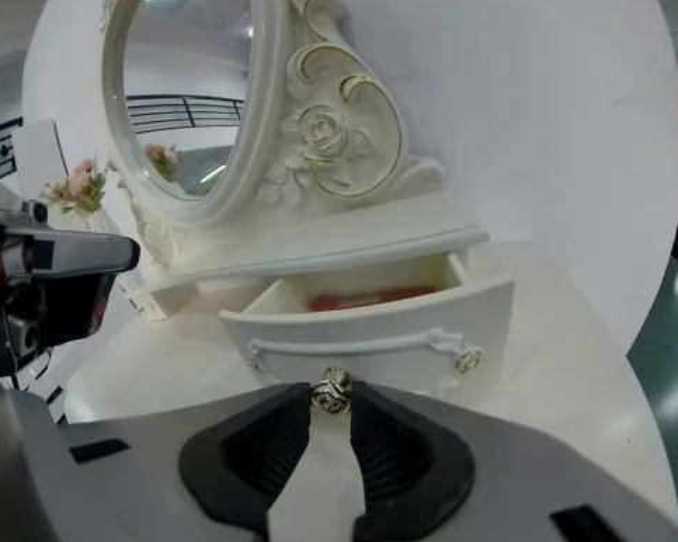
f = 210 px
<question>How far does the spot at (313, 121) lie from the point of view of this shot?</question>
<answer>Approximately 20.6 cm.</answer>
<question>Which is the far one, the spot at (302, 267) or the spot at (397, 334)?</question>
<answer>The spot at (302, 267).</answer>
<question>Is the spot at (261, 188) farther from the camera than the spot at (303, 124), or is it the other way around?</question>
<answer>The spot at (261, 188).</answer>
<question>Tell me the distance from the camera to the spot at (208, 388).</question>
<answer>Approximately 20.0 cm.</answer>
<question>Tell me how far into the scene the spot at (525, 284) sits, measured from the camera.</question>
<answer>Approximately 19.4 cm.</answer>
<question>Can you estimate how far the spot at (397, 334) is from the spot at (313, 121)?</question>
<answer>Approximately 23.1 cm.</answer>
